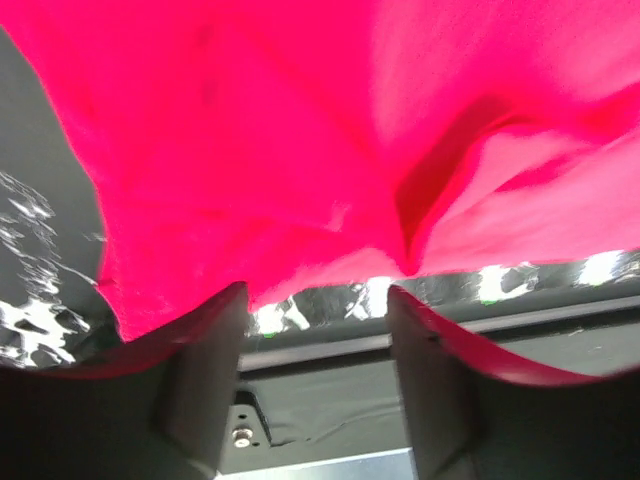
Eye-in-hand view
camera-to-spot at x=549, y=242 minus camera-to-cloth seen at x=299, y=130? (in m) Leave out the unit. Answer: 0.045
What distance is the spot at x=432, y=36 from the camera at? (in m) Leave out the unit. Answer: 0.131
Is the camera closer to the spot at x=482, y=89 than to the spot at x=137, y=298? Answer yes or no. Answer: yes
Depth-wise, the spot at x=302, y=413 or the spot at x=91, y=253: which comes first? Answer: spot at x=91, y=253
I need the actual distance from the spot at x=91, y=253 to the cloth seen at x=299, y=130, not the on-screen one. (in m) Leave out the unit. Answer: 0.115
i need the depth for the spot at x=38, y=348
(in m) Leave out the unit. Answer: 0.217
Estimate the real-world distance between the spot at x=38, y=348 and the spot at x=302, y=413. (in m) Leave out the unit. Answer: 0.170
Distance, the spot at x=432, y=36 to the spot at x=137, y=298? (in m) Leave out the unit. Answer: 0.165
